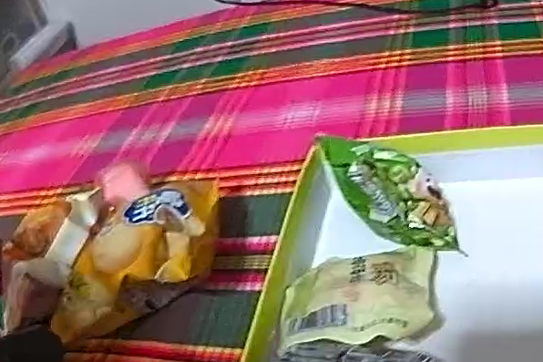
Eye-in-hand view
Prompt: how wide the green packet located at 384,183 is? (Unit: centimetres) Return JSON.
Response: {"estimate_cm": 4}

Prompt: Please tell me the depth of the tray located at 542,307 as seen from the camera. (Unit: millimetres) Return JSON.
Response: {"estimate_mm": 225}

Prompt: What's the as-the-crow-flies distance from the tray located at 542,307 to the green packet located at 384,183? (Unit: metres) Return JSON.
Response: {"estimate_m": 0.09}

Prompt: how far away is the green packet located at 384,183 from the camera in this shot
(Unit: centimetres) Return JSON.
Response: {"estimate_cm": 25}

